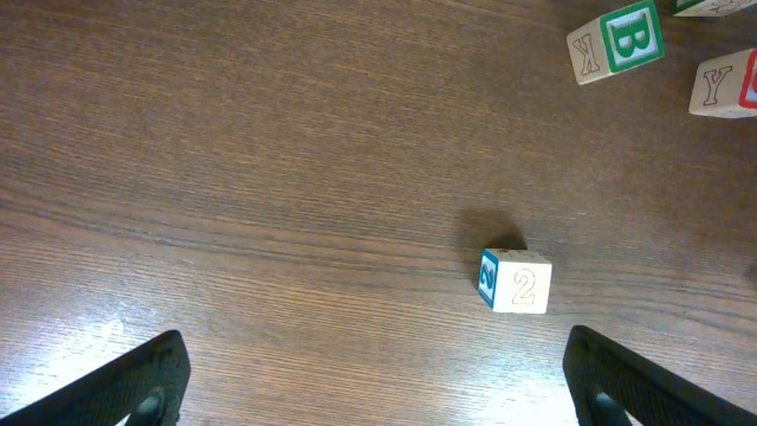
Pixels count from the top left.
Gripper-to-pale block at 724,94 alignment offset, please.

7.5 in right, 1.6 in up

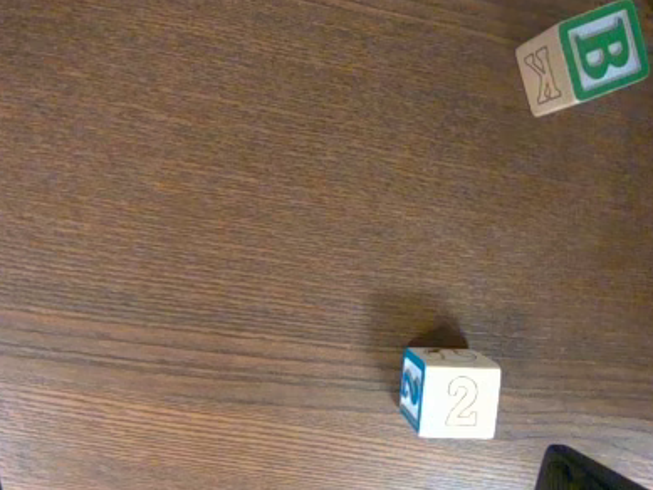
Gripper-to-green-faced cube at 583,59 alignment offset, please.

4.5 in right, 2.4 in up

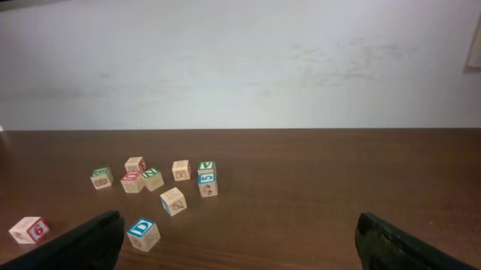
Gripper-to-red-faced cube at 28,231 alignment offset, please.

12.7 in left, 8.6 in down

